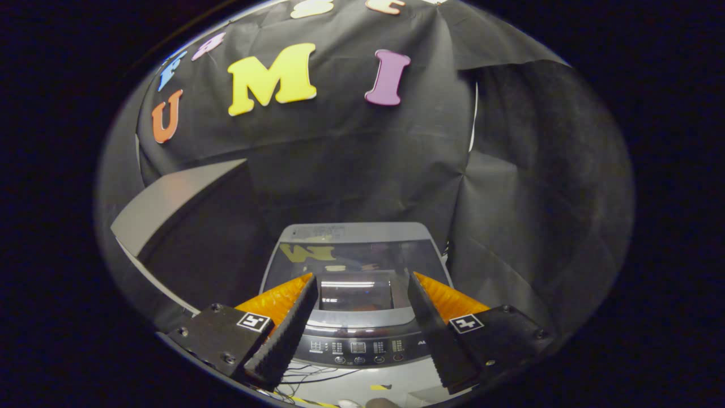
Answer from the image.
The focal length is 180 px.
Question: From this vantage point, how far off is the spot at (420,189)?
A: 73.1 cm
B: 26.2 cm
C: 15.7 cm
D: 43.8 cm
Answer: A

Question: Where along the depth axis is the spot at (462,190), counting from the camera?
A: 18.8 cm
B: 35.6 cm
C: 67.2 cm
Answer: C

Question: What's the z-distance of the spot at (309,182) from the camera?
A: 46.5 cm
B: 109.4 cm
C: 71.3 cm
D: 30.3 cm
Answer: C

